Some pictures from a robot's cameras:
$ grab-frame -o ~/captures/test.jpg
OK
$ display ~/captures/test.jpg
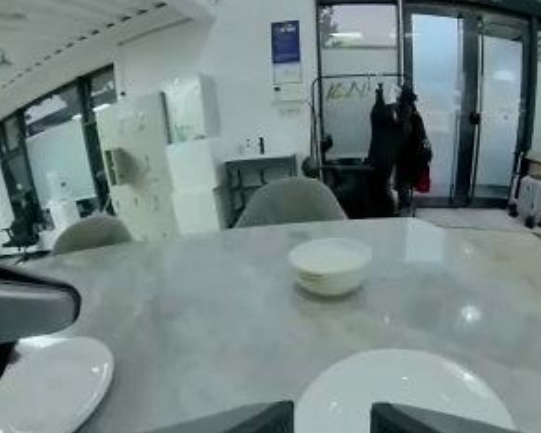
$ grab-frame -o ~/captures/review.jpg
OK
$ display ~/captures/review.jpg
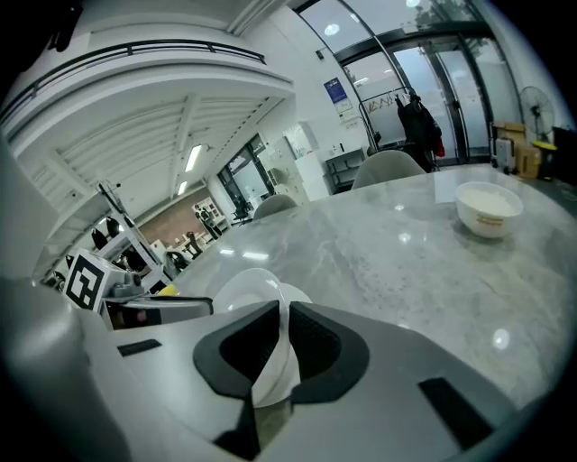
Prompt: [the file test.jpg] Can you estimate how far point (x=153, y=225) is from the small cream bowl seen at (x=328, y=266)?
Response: Roughly 3234 mm.

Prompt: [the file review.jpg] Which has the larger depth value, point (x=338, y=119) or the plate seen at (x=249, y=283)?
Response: Farther: point (x=338, y=119)

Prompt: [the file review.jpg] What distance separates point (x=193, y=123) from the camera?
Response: 1818 mm.

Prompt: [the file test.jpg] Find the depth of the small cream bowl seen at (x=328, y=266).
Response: Approximately 302 mm.

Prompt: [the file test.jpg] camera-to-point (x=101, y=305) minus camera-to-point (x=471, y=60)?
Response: Just about -2173 mm.

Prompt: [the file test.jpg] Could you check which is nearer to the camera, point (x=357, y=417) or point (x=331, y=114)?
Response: Pretty sure it's point (x=357, y=417).

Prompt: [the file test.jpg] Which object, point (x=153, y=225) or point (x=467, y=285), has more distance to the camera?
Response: Point (x=153, y=225) is deeper.

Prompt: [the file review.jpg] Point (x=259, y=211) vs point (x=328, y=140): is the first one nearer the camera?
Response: yes

